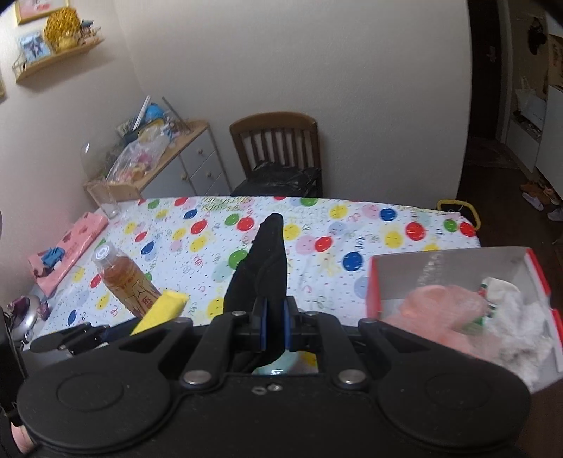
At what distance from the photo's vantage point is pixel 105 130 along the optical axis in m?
0.953

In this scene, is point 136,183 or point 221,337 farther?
point 136,183

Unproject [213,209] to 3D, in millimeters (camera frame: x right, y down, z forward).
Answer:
(-165, -81, 669)

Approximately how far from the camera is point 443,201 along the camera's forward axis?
44.99 inches

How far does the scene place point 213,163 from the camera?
1.303 meters

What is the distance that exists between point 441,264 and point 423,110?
0.937 m

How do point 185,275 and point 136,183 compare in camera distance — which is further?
point 136,183

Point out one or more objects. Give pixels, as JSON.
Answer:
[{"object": "white cloth", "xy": [521, 317]}]

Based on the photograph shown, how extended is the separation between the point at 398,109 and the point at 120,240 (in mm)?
1174

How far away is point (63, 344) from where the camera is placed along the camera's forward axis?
6.80 inches

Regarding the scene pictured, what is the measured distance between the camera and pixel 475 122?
1937mm

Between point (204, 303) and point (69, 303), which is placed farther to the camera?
point (69, 303)

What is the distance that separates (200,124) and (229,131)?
0.514 feet

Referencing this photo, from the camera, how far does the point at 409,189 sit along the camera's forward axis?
120.5cm

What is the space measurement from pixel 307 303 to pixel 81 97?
1226 mm

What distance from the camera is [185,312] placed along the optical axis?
45.3cm

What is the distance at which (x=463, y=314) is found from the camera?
0.208m

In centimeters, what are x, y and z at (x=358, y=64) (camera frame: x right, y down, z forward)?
(33.6, -72.3, 85.9)
